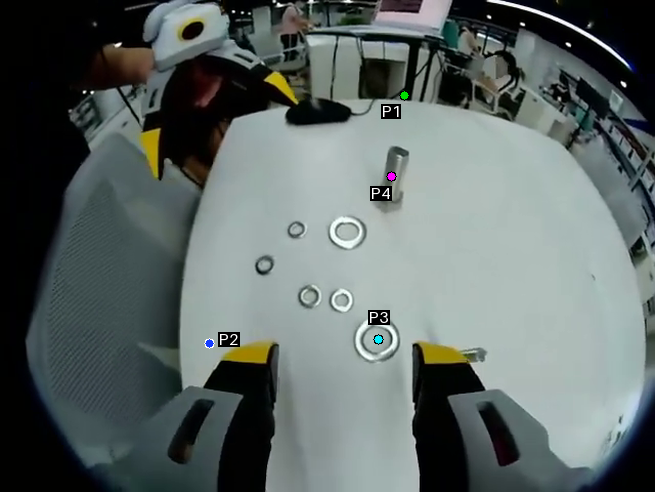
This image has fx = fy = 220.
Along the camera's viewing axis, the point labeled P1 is 633 millimetres out.
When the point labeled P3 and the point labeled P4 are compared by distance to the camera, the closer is the point labeled P3.
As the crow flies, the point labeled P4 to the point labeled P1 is 712 millimetres.
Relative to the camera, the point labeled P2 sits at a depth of 156 millimetres.
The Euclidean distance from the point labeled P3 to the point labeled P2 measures 145 millimetres.
